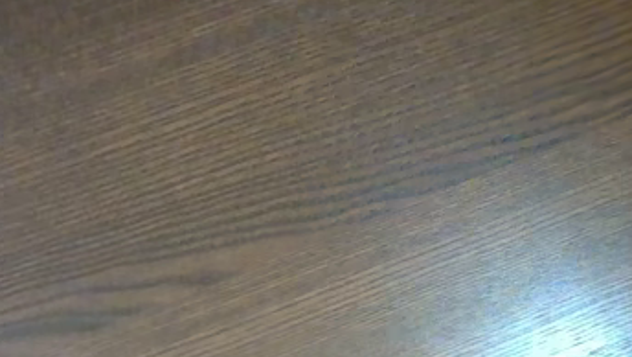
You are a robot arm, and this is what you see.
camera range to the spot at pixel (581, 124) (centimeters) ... 24.9
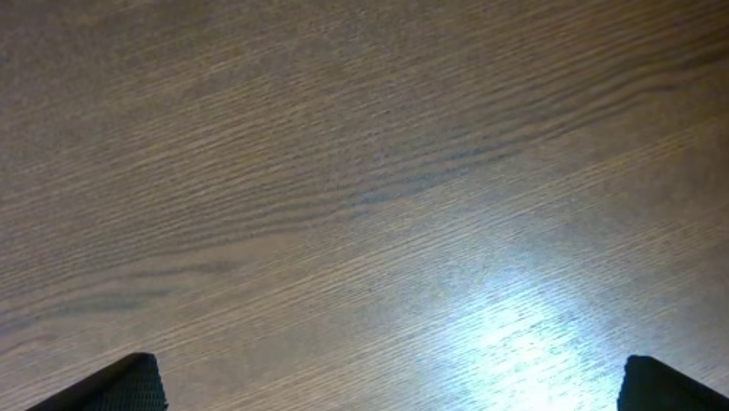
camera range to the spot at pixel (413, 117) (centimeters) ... 25.1
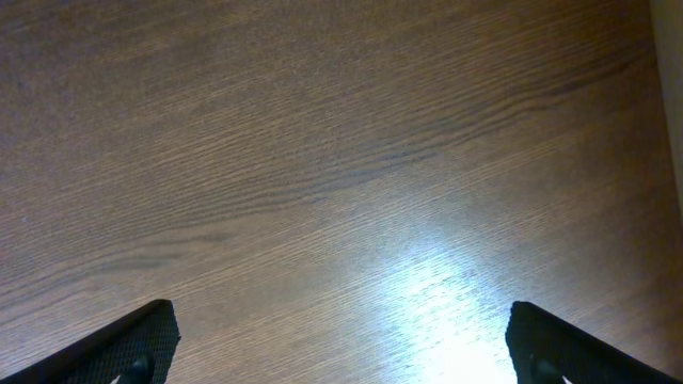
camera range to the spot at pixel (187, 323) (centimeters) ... 25.6
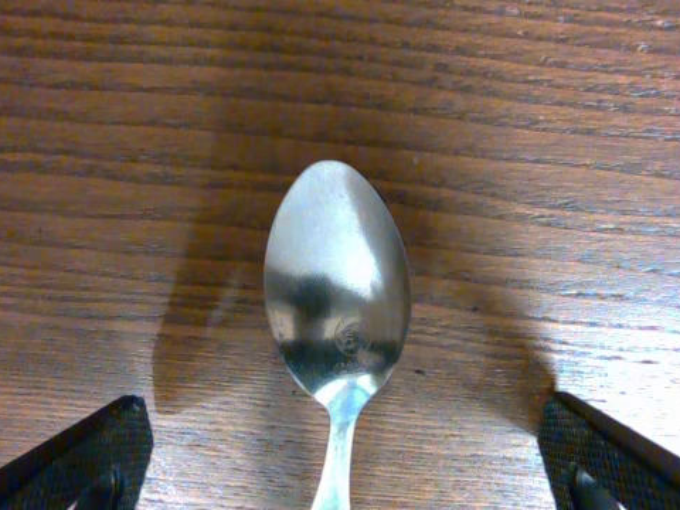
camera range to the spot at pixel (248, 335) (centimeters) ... 9.5
